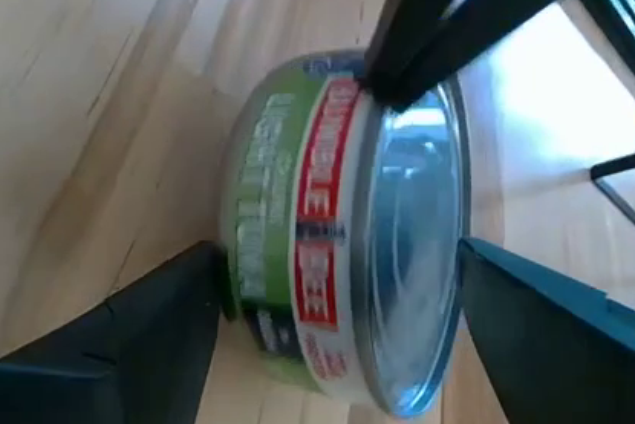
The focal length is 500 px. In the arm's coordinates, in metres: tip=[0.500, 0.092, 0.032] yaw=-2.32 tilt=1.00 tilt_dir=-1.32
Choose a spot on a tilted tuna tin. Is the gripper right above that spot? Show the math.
Tilted tuna tin: pixel (345, 234)
Spot straight below the gripper: (349, 257)
Error right in the picture ≈ -0.021 m
Error up in the picture ≈ -0.004 m
Picture right, in the arm's axes = (cos(yaw), sin(yaw)) = (cos(-2.32), sin(-2.32)) = (-0.681, -0.732)
Picture up, in the arm's axes = (-sin(yaw), cos(yaw)) = (0.732, -0.681)
Move = error right * picture right + error up * picture up = -0.021 * (-0.681, -0.732) + (-0.004) * (0.732, -0.681) = (0.011, 0.018) m
New position = tip + move = (0.500, 0.092) + (0.011, 0.018) = (0.511, 0.110) m
Distance to move = sqrt(0.011^2 + 0.018^2) = 0.021 m
Lined up (within 0.02 m)? 0.021 >= 0.02, so no
